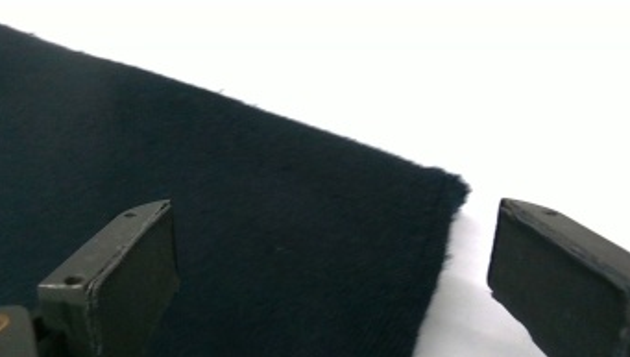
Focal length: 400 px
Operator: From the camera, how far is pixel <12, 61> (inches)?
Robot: 6.9 in.
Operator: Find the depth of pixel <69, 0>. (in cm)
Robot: 19.8 cm.
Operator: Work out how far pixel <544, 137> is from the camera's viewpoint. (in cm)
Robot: 15.4 cm.
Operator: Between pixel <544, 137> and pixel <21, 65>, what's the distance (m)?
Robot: 0.219 m.
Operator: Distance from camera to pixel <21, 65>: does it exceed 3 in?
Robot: Yes.
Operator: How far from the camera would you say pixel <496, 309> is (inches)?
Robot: 4.8 in.
